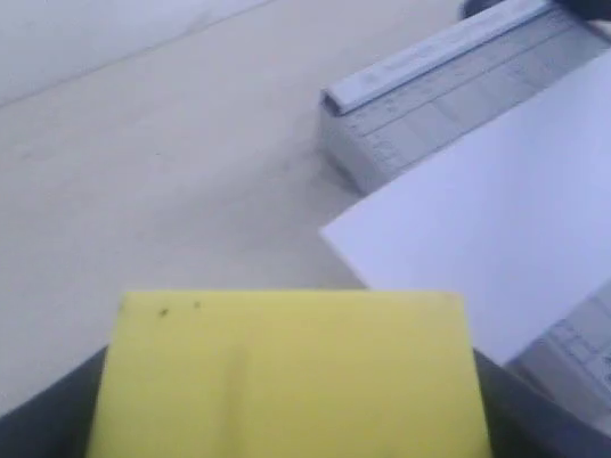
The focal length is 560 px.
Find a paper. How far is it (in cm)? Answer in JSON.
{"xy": [529, 213], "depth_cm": 28.5}
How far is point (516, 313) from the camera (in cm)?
25.8
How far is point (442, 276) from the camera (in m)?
0.270
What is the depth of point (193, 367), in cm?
9.4
